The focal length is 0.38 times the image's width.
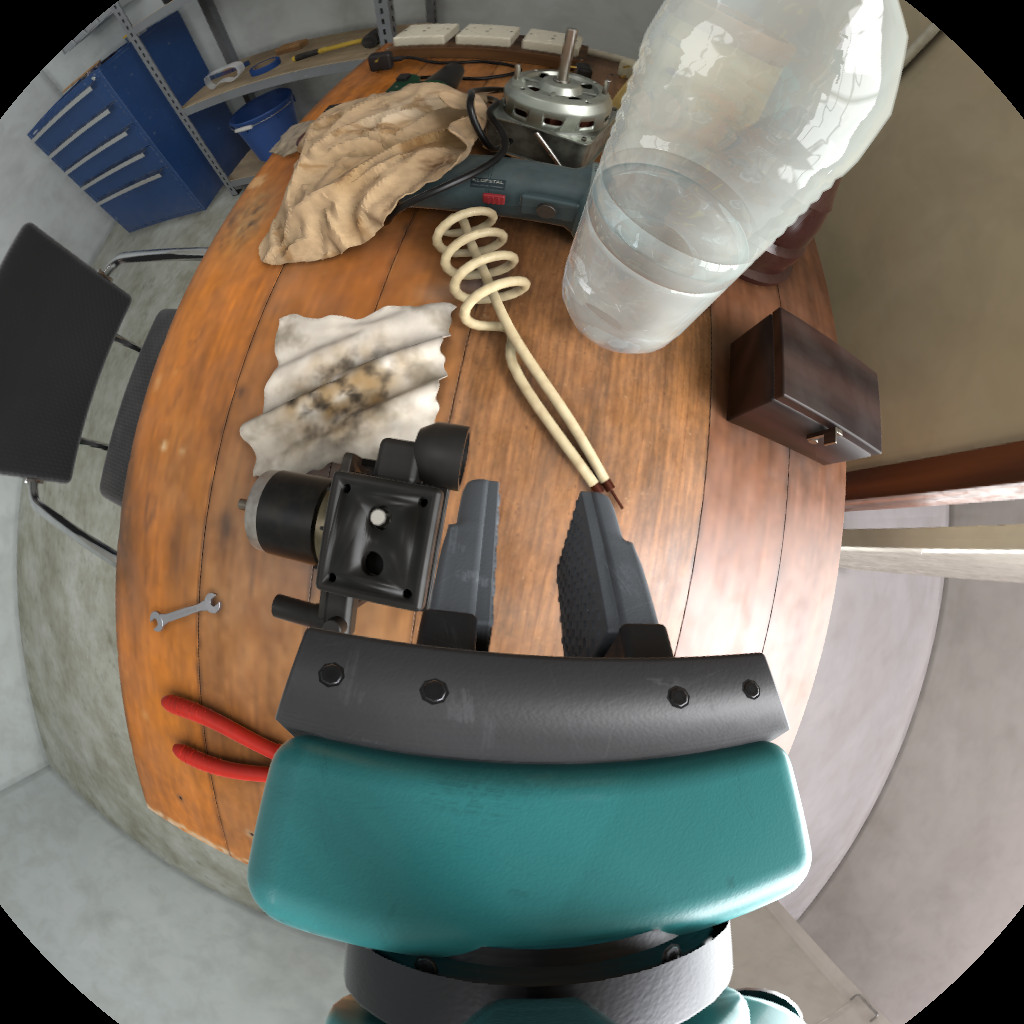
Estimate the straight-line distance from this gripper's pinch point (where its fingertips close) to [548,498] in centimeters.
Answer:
13.9

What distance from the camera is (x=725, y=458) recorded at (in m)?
0.281

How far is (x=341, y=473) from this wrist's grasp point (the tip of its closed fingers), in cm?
9.9

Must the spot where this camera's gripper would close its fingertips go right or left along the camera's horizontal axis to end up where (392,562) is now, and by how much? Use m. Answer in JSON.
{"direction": "left", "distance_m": 0.061}

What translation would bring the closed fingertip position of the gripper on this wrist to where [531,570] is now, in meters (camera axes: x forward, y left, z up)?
(0.134, -0.007, -0.034)

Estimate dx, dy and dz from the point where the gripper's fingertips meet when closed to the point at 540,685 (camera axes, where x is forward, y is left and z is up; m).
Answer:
(-0.070, 0.002, -0.023)

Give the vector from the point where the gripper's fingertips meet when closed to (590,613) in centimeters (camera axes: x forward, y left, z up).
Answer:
(-3.7, -1.3, -1.9)

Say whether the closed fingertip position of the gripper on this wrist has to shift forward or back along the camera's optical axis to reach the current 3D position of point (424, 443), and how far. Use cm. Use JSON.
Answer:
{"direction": "forward", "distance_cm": 4.5}

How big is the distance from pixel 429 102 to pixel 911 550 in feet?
2.980

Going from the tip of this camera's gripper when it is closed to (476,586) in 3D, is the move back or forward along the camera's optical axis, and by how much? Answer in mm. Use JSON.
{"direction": "back", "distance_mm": 47}

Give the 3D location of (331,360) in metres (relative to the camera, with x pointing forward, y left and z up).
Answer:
(0.256, 0.136, 0.114)

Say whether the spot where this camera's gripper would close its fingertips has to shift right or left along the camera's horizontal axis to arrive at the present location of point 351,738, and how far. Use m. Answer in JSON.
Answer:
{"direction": "left", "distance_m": 0.031}

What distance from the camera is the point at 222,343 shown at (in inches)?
10.00

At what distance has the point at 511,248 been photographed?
10.86 inches

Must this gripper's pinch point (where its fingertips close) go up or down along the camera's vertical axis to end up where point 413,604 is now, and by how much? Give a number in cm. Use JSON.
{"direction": "down", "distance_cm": 3.6}

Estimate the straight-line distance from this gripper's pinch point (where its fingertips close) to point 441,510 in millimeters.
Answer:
68

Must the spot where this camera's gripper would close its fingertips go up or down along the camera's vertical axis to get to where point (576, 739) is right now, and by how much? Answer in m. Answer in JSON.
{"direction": "down", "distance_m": 0.030}

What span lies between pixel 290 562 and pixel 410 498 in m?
0.147

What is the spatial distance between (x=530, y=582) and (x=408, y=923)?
238mm

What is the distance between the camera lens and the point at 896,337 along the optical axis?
0.950 feet
